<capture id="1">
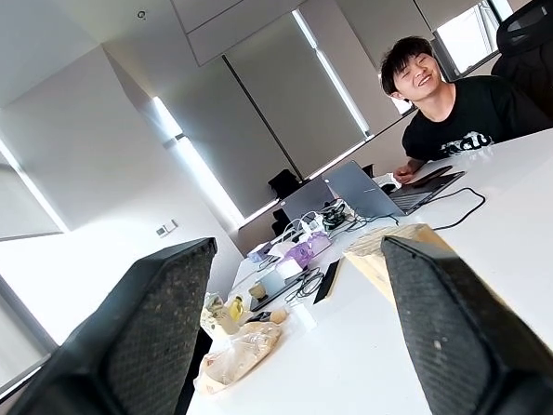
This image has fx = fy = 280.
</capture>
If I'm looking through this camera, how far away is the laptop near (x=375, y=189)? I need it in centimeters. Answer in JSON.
{"result_cm": 82.1}
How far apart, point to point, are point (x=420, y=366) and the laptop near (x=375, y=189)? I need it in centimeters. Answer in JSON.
{"result_cm": 79.7}
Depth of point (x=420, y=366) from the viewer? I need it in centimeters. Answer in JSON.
{"result_cm": 7.2}
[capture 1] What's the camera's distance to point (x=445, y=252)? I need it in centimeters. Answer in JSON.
{"result_cm": 7.2}
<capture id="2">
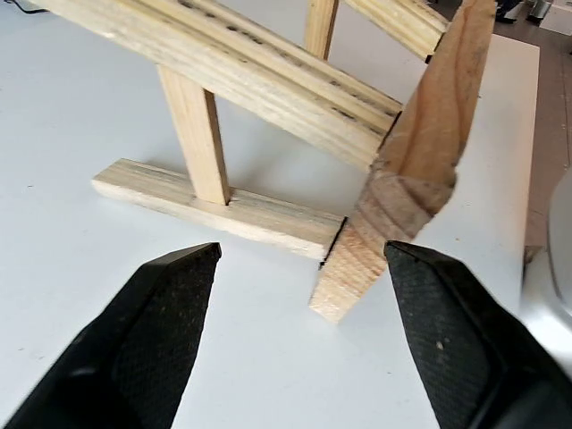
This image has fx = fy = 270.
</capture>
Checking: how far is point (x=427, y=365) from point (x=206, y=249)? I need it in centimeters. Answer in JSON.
{"result_cm": 7.6}
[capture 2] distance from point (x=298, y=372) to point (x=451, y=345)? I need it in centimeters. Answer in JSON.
{"result_cm": 12.8}
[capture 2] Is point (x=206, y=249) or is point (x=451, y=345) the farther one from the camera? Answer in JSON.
{"result": "point (x=206, y=249)"}
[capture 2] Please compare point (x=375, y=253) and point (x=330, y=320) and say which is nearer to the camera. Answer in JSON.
{"result": "point (x=375, y=253)"}
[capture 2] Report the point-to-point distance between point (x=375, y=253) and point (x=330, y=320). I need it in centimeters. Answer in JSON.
{"result_cm": 8.5}
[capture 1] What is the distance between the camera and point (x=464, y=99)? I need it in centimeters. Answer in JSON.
{"result_cm": 99.1}
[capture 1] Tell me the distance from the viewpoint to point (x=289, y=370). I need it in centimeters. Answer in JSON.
{"result_cm": 46.9}
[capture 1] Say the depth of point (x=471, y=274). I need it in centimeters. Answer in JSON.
{"result_cm": 6.3}
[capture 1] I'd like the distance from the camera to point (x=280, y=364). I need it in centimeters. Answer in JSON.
{"result_cm": 50.7}
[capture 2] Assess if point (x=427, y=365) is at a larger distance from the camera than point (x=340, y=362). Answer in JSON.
{"result": false}
